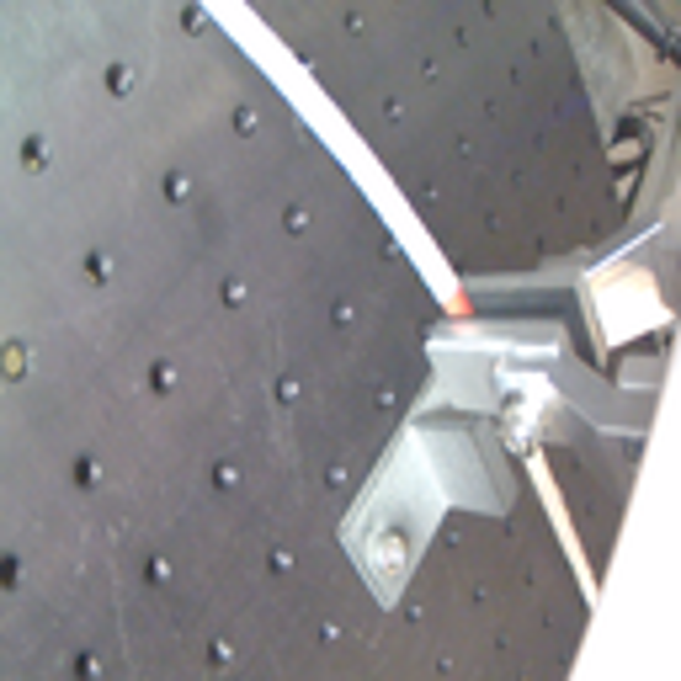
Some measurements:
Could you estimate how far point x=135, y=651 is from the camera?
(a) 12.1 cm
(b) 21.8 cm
a

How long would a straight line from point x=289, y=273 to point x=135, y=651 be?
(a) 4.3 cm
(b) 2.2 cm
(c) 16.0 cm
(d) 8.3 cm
d

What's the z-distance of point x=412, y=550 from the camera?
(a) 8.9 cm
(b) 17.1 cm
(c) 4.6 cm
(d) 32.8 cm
b

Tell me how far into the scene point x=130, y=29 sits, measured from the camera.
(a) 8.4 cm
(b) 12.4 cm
b

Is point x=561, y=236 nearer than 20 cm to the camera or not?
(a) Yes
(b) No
b

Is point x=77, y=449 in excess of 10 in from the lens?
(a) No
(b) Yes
a

